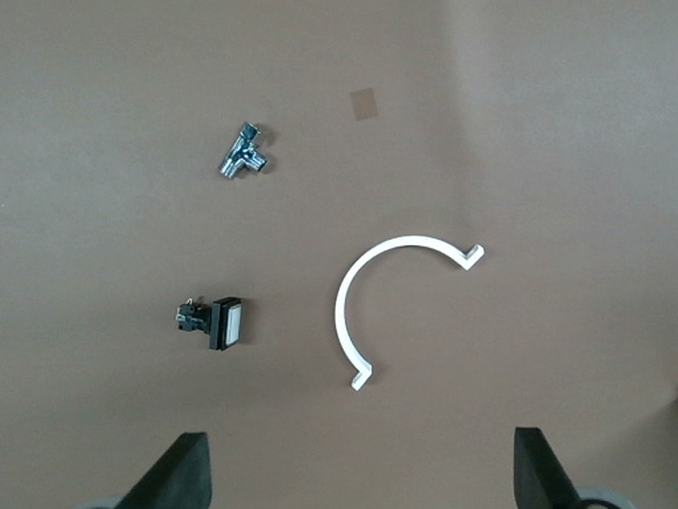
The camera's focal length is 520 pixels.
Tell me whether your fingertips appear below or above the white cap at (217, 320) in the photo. below
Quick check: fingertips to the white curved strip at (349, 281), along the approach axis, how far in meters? 0.378
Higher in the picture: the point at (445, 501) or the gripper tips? the gripper tips
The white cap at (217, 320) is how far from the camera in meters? 0.524
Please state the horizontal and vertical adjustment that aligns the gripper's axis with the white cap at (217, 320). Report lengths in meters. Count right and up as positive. -0.173, -0.045
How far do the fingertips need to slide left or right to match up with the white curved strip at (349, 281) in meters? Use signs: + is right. -0.040
